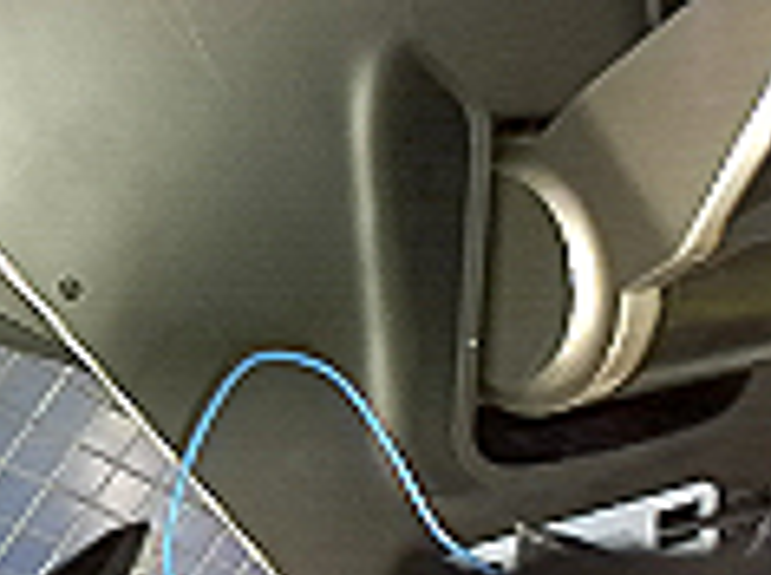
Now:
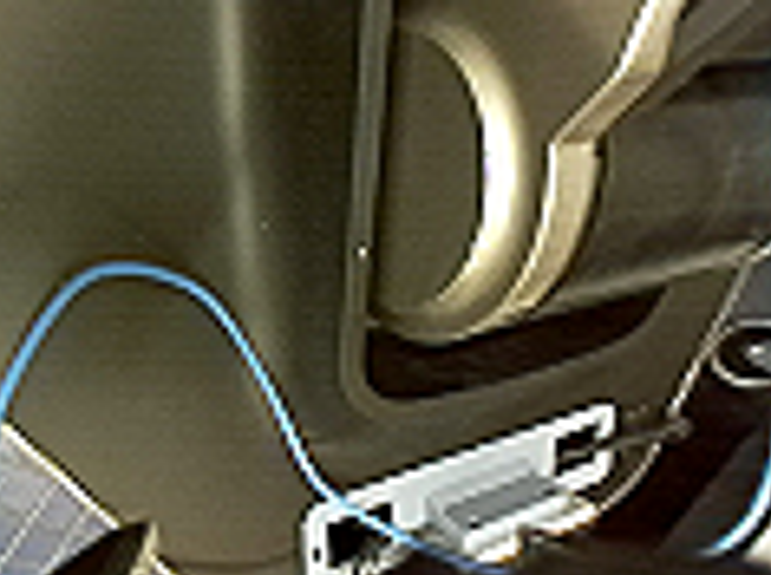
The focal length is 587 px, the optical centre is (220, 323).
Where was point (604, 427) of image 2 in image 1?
[705, 506]
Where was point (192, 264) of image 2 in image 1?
[330, 353]
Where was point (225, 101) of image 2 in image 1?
[359, 225]
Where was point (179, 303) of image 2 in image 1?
[318, 383]
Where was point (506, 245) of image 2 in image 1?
[594, 338]
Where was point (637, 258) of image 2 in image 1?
[709, 348]
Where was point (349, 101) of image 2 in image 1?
[460, 227]
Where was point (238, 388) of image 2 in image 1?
[365, 451]
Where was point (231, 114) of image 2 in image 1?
[364, 235]
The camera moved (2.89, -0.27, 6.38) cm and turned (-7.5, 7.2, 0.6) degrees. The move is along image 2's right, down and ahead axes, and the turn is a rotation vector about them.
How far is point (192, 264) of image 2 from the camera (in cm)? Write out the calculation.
In image 1: (330, 353)
Lens distortion: small
Without the rotation = (330, 353) rotated by (7.5, -7.2, -0.6) degrees = (255, 275)
Parallax in x = 255 - 192 = 63 px
Pixels from centre = 255 - 220 = 35 px
Depth = (focal length * move right - pixels from centre * move ahead) / parallax = (587 * 2.89 - 35 * 6.38) / 63 = (1696.43 - 223.3) / 63 = 1473.13 / 63 = 23.4 cm
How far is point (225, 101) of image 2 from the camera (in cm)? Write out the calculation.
In image 1: (359, 225)
Lens distortion: small
Without the rotation = (359, 225) rotated by (7.5, -7.2, -0.6) degrees = (284, 146)
Parallax in x = 284 - 225 = 59 px
Pixels from centre = 284 - 220 = 64 px
Depth = (focal length * move right - pixels from centre * move ahead) / parallax = (587 * 2.89 - 64 * 6.38) / 59 = (1696.43 - 408.32) / 59 = 1288.11 / 59 = 21.8 cm
